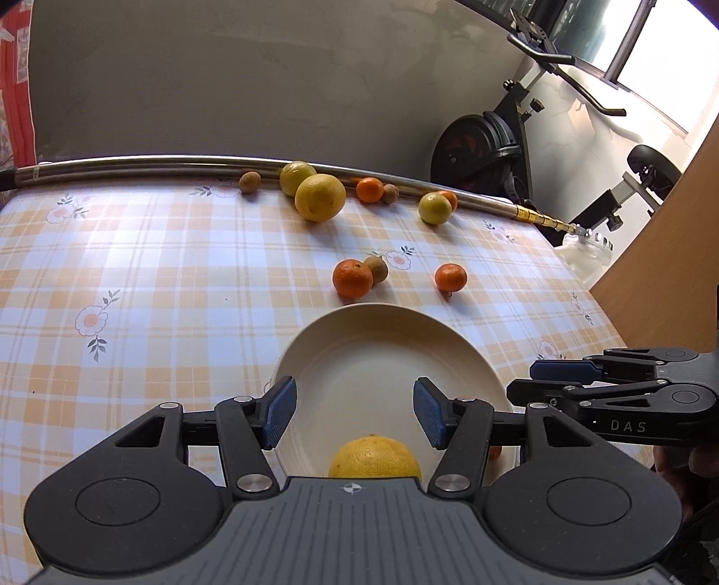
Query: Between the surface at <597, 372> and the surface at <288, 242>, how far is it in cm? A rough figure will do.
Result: approximately 31 cm
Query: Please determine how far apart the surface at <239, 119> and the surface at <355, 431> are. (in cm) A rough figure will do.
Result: approximately 136 cm
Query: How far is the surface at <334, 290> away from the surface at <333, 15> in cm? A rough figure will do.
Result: approximately 125 cm
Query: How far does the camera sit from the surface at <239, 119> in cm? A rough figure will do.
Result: approximately 118 cm
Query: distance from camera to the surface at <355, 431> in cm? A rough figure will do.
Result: approximately 23 cm
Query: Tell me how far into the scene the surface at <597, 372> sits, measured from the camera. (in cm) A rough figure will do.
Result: approximately 20 cm
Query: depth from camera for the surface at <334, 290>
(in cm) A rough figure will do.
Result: approximately 32 cm
